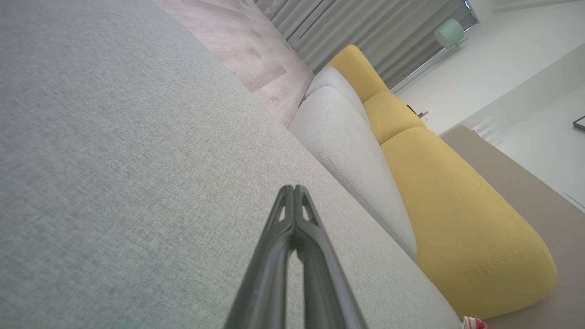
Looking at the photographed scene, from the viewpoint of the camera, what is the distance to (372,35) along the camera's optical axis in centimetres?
311.3

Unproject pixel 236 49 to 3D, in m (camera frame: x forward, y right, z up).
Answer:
(1.527, -0.380, 0.774)

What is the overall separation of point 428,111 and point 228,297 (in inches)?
98.73

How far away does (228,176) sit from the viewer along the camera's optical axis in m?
0.20

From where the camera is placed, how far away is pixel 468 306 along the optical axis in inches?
28.22

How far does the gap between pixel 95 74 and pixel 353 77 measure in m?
2.77

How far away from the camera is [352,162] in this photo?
0.69 meters

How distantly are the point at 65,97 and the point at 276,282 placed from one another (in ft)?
0.59

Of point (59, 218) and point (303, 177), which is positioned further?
point (303, 177)

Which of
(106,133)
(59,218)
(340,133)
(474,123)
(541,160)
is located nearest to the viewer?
(59,218)

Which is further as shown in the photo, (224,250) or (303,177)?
(303,177)

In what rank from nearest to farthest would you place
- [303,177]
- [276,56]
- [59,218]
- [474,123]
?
1. [59,218]
2. [303,177]
3. [474,123]
4. [276,56]

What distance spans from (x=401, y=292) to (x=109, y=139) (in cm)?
40.2

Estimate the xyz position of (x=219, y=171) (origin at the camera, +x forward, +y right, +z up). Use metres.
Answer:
(0.198, -0.065, -0.006)

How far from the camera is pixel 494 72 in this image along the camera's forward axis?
72.03 inches

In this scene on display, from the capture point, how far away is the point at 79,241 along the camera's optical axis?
0.10 m

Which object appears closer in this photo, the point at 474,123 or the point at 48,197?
the point at 48,197

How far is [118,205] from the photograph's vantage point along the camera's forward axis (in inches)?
4.91

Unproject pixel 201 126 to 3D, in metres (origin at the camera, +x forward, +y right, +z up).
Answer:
(0.218, -0.088, 0.037)

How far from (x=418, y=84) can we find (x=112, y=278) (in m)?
3.33

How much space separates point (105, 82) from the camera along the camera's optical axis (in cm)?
16.8

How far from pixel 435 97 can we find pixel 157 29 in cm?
257.7

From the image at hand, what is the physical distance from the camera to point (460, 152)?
1489 mm
